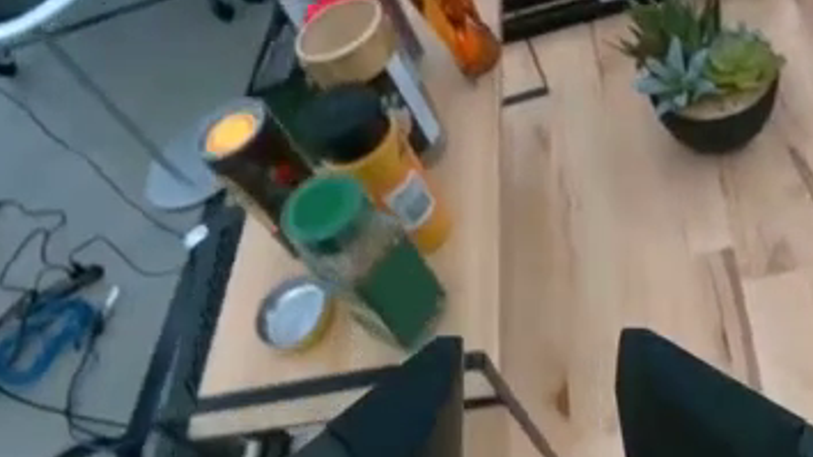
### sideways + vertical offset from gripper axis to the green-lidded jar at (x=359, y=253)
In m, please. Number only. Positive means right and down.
[-0.070, 0.075]

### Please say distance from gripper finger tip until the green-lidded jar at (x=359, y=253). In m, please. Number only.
0.266

